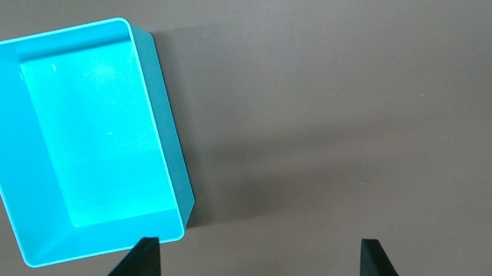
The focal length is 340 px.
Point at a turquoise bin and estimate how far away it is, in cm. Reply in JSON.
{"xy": [94, 180], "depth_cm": 57.5}
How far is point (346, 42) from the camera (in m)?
0.538
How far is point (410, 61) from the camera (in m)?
0.545
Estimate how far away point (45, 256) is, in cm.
51.5
